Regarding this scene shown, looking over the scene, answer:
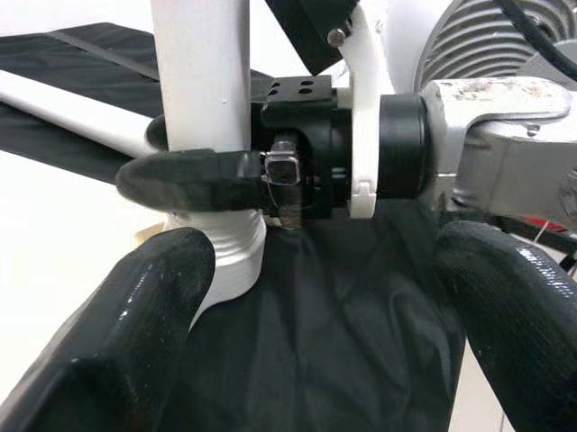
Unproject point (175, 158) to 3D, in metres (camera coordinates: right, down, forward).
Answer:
(-0.046, -0.022, 0.143)

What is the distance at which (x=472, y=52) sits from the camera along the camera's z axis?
35.7cm

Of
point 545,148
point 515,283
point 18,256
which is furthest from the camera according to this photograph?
point 18,256

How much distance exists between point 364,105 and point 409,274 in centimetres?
13.7

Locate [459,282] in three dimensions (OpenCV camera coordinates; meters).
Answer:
(0.039, 0.016, 0.086)

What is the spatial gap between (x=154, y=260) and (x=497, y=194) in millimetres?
127

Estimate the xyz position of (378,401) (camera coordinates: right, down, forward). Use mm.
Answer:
(40, 87, 170)

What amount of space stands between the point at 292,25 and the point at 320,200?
0.214 feet

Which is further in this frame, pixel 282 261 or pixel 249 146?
pixel 282 261

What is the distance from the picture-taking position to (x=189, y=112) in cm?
14.2

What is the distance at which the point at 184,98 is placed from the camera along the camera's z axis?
14.0 cm

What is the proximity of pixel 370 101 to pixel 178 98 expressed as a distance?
0.238 ft

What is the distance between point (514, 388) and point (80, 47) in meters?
0.556

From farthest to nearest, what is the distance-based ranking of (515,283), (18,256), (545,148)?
(18,256)
(545,148)
(515,283)

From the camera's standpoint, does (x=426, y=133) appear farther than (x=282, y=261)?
No

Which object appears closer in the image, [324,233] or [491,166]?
[491,166]

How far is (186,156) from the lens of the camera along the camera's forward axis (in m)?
0.142

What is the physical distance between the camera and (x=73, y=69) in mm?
401

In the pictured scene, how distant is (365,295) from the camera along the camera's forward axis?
0.216 m

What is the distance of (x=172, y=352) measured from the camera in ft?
0.236

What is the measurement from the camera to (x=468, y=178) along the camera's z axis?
14.2 cm

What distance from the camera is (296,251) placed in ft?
0.772

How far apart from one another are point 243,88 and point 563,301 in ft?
0.405
